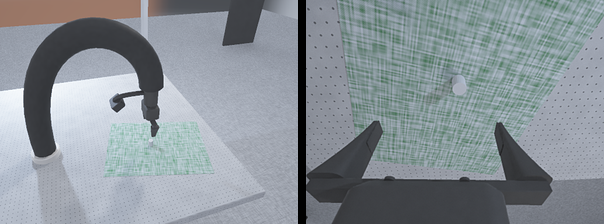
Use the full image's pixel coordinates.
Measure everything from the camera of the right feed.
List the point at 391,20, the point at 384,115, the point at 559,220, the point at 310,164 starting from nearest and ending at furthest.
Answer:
the point at 391,20 → the point at 384,115 → the point at 310,164 → the point at 559,220

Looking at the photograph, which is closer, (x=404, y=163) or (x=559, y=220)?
(x=404, y=163)

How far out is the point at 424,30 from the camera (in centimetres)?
17.6

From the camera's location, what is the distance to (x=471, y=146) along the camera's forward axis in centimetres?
29.0

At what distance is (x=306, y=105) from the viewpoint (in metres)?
0.227

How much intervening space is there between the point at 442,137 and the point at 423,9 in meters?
0.181

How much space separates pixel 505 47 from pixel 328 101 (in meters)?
0.239

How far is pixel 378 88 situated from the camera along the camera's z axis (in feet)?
0.705

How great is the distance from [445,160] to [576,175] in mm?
290

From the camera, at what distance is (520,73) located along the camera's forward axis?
21.0cm

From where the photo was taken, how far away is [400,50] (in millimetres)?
187

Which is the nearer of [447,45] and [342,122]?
[447,45]

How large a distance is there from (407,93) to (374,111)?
2.30 inches

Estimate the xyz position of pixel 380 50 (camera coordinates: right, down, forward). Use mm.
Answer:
(-83, -69, 186)

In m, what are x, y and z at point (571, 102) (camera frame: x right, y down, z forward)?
(0.169, -0.013, 0.241)

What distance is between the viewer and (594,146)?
302 mm

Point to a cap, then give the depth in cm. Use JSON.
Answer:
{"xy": [458, 84], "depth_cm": 19.2}

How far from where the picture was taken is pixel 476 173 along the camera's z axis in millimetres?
341
